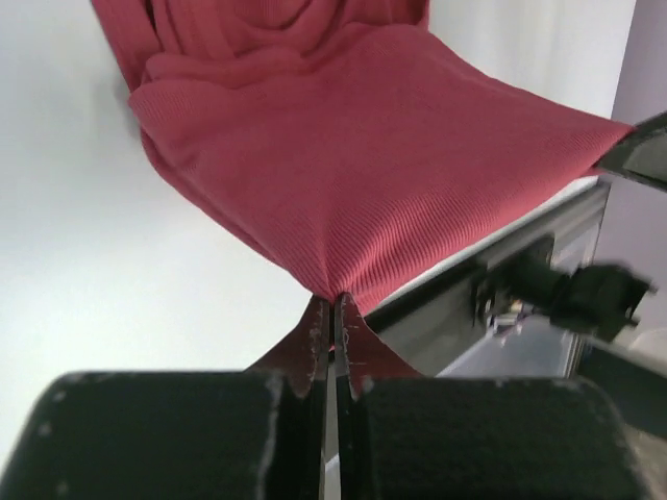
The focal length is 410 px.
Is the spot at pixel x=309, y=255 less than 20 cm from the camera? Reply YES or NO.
YES.
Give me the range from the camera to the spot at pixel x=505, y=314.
~57.1 cm.
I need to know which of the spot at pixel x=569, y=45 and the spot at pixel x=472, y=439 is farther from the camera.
The spot at pixel x=569, y=45.
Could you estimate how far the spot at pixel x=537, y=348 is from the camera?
~74.0 cm.
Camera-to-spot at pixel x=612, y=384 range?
~85.9 cm.
